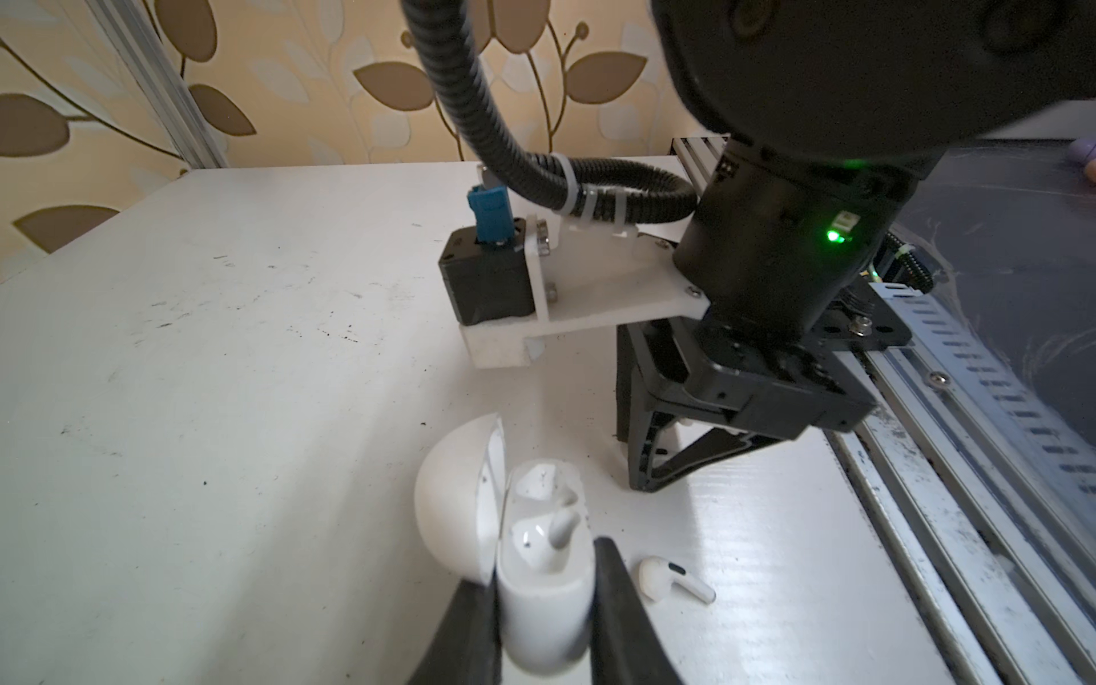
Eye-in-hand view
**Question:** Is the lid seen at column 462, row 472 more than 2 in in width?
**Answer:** No

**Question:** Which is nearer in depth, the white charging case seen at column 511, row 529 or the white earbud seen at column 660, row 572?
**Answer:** Going with the white charging case.

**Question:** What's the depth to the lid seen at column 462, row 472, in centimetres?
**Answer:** Roughly 8.2 cm from the viewpoint.

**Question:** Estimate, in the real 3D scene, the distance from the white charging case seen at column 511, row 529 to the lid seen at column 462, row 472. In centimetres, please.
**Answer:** Just about 1.5 cm.

